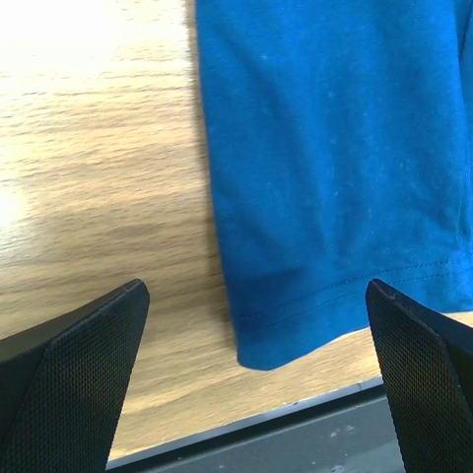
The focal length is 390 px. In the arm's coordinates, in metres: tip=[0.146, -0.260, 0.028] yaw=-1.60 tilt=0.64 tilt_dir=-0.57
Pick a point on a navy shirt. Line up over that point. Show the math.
Navy shirt: at (396, 142)
Going straight down, the gripper lands at: (243, 275)
Offset right in the image ≈ 0.066 m
Offset up in the image ≈ 0.053 m
Image right, in the arm's axes = (cos(yaw), sin(yaw)) = (cos(-1.60), sin(-1.60)) = (-0.029, -1.000)
Image up, in the arm's axes = (-sin(yaw), cos(yaw)) = (1.000, -0.029)
Move = offset right × image right + offset up × image up = 0.066 × (-0.029, -1.000) + 0.053 × (1.000, -0.029) = (0.051, -0.068) m
New position = tip + move = (0.146, -0.260) + (0.051, -0.068) = (0.197, -0.328) m
Distance to move = √(0.051² + (-0.068)²) = 0.085 m
Lined up before moving (within 0.02 m)? 0.085 ≥ 0.02, so no
